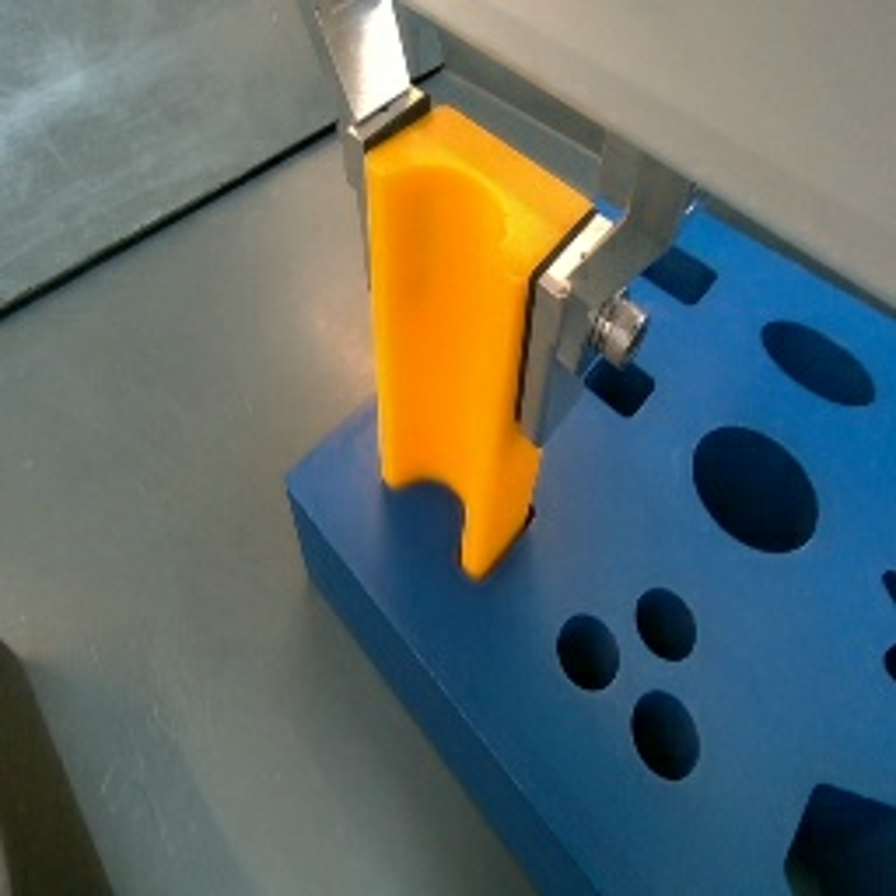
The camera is 8.1 inches above the table.
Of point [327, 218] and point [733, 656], point [327, 218] is lower.
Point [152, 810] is 0.0 inches above the table.
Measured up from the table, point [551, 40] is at 6.8 inches.
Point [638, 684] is 1.9 inches above the table.
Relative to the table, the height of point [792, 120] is 6.9 inches.
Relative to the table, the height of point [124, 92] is 1.9 inches.
